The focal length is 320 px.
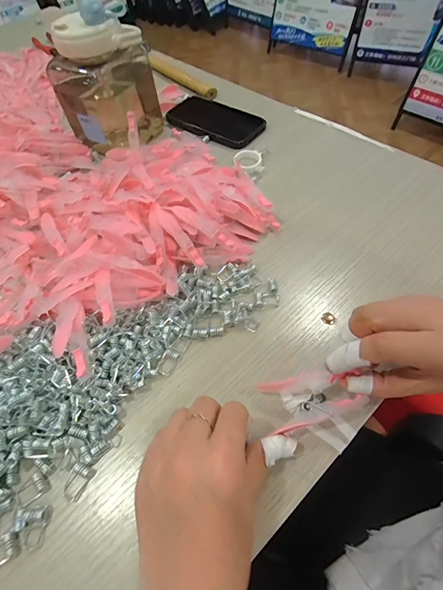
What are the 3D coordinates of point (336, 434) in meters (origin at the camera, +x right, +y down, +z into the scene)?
(0.086, 0.104, 0.242)

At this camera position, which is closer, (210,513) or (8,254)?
(210,513)

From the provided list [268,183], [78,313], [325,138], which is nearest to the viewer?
[78,313]

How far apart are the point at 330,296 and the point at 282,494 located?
17.2 centimetres

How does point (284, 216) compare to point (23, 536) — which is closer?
point (23, 536)

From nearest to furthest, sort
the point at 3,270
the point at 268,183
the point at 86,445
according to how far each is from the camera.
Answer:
1. the point at 86,445
2. the point at 3,270
3. the point at 268,183

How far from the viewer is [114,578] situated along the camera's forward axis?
21.2 centimetres

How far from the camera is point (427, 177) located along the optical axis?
383 mm

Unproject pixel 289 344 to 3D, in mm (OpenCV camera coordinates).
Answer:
(61, 44, 287)

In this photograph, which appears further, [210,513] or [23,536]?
[23,536]

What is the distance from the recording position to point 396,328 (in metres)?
0.202

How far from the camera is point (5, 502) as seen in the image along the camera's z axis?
0.235 metres

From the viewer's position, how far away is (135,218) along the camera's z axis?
13.72 inches

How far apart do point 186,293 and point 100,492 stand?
175 millimetres

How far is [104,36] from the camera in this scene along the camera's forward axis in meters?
0.382

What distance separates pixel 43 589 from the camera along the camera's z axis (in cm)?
21.3

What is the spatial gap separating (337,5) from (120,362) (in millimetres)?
2702

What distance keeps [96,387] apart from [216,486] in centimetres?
14.1

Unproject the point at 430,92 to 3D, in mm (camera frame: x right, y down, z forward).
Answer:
(1025, -994, 1588)

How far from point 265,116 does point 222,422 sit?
1.519ft

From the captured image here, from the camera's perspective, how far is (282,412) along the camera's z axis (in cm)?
25.6

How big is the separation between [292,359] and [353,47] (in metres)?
2.540

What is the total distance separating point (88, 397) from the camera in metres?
0.261
